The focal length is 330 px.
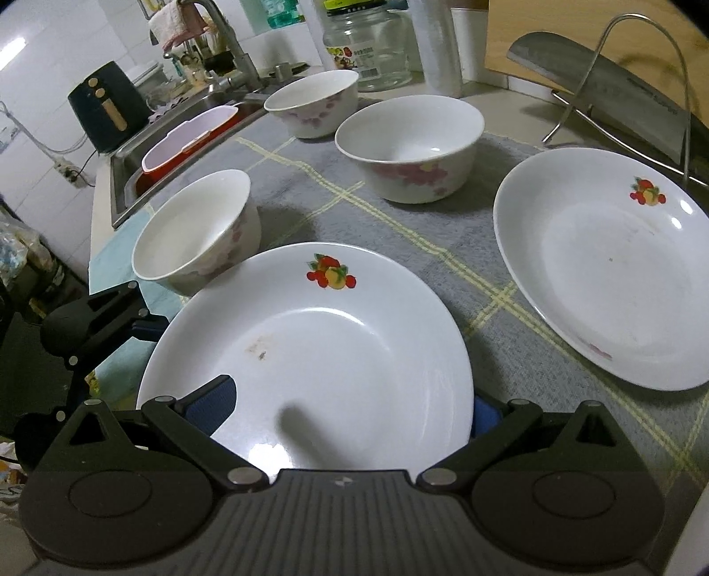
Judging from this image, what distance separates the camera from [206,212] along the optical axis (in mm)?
256

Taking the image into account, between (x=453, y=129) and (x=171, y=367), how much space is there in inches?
10.30

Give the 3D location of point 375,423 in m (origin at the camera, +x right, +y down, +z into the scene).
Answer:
(0.015, 0.057, 0.146)

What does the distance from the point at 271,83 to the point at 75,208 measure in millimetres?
1589

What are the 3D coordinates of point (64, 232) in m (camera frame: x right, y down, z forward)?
(-1.645, -0.408, 1.388)

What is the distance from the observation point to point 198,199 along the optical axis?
0.823 ft

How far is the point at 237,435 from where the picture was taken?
6.45 inches

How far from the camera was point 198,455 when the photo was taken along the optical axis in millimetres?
62

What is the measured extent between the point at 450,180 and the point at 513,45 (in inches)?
6.67

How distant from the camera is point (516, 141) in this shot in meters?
0.24

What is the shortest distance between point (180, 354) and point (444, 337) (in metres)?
0.15

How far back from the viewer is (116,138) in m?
0.80

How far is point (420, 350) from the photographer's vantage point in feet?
0.48

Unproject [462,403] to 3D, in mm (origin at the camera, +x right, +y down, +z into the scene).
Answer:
(45, 39, 116)

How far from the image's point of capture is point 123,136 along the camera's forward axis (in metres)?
0.81

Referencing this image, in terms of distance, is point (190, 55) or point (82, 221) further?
point (82, 221)

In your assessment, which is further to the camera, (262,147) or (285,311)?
(262,147)

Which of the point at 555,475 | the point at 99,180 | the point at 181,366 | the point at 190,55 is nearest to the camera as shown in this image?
the point at 555,475

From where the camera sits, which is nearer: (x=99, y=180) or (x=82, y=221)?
(x=99, y=180)

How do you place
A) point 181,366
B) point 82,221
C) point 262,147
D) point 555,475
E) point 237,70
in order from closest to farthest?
point 555,475
point 181,366
point 262,147
point 237,70
point 82,221

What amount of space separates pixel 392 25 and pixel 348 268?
368 mm

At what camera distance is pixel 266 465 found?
0.15m

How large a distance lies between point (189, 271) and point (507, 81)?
41.4cm
